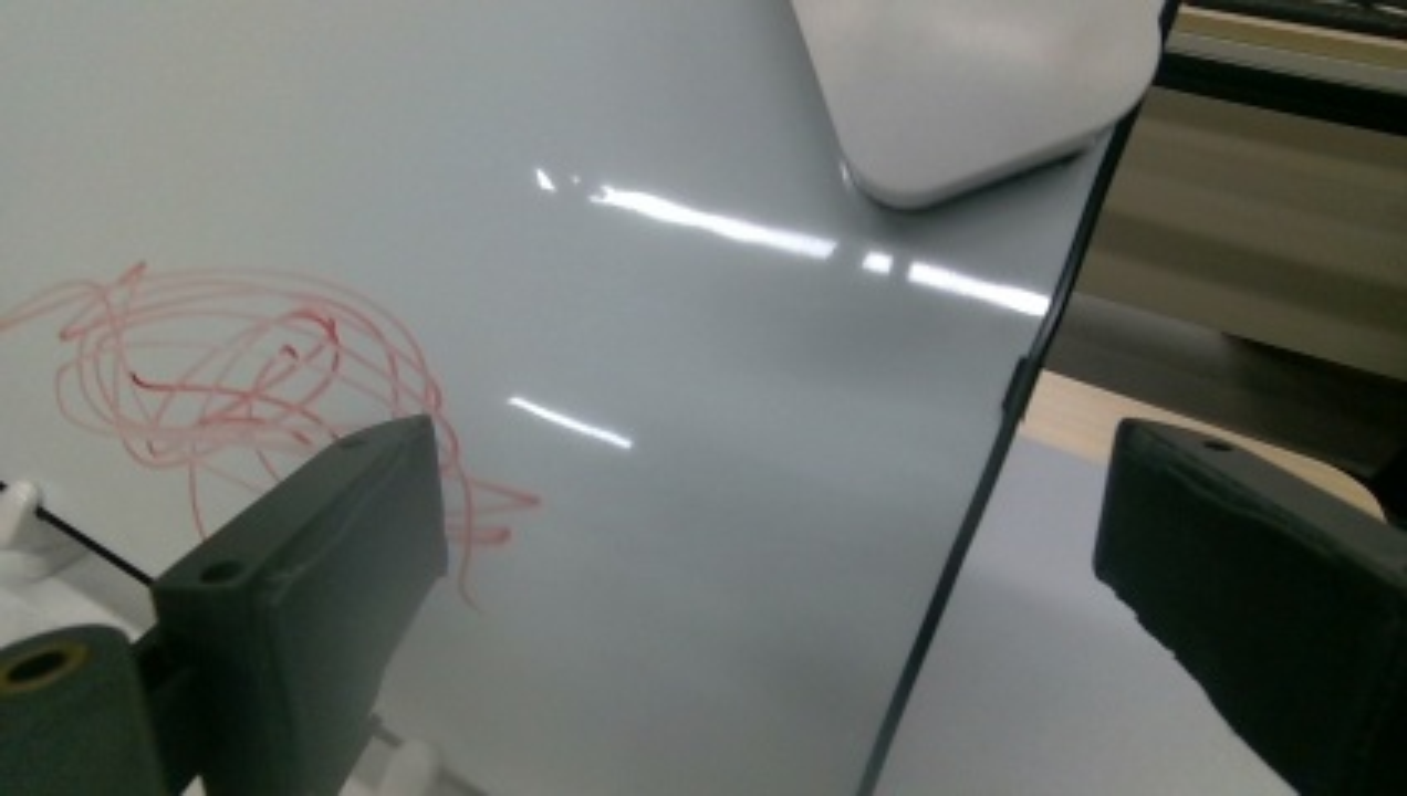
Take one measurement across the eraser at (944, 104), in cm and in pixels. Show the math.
Physical size ≈ 5.7 cm
Endpoints: (827, 104), (1133, 104)
Size in the image = 1133 - 827 = 306 px
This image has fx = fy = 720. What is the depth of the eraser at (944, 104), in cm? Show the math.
Distance from the camera = focal length × physical size / size in the image = 720 × 5.7 / 306 = 13.4 cm
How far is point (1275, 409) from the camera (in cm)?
136.2
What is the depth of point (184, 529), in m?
0.22
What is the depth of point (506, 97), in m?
0.20
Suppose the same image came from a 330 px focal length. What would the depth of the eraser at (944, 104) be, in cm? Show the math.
Distance from the camera = focal length × physical size / size in the image = 330 × 5.7 / 306 = 6.1 cm
